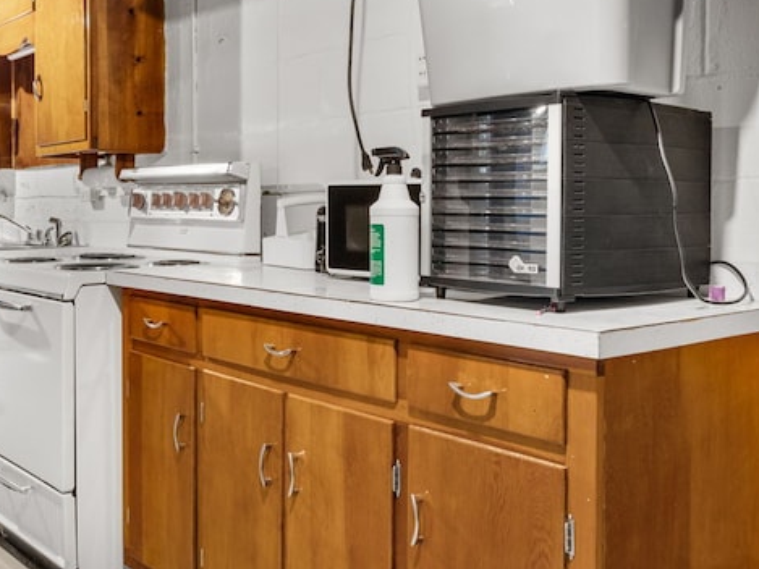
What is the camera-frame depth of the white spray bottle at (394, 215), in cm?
191.6
